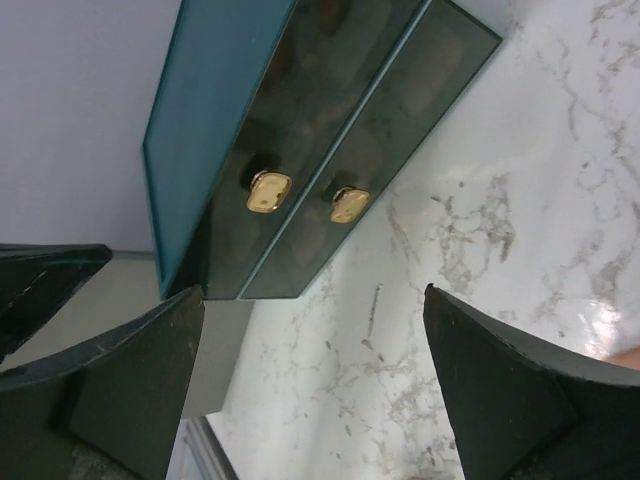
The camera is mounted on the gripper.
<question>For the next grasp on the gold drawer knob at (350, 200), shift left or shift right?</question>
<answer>right</answer>
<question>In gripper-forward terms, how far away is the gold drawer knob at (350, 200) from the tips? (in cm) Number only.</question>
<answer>16.2</answer>
